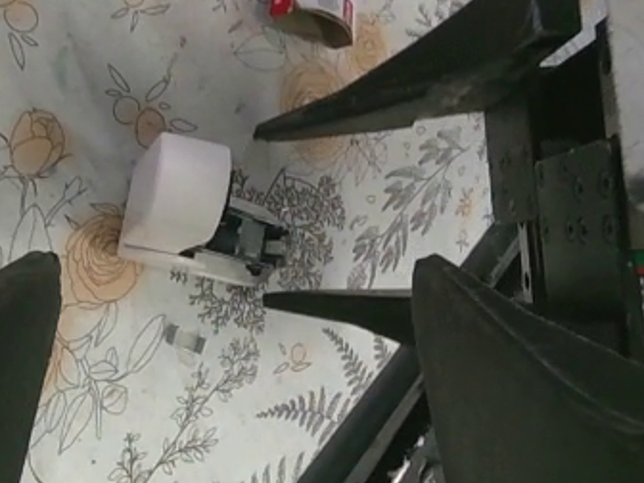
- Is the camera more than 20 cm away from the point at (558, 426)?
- no
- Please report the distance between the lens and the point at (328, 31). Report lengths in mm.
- about 278 mm
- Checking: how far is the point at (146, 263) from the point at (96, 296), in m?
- about 0.018 m
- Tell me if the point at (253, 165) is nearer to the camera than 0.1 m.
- no
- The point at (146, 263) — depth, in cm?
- about 22.5 cm
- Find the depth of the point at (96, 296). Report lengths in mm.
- about 215 mm
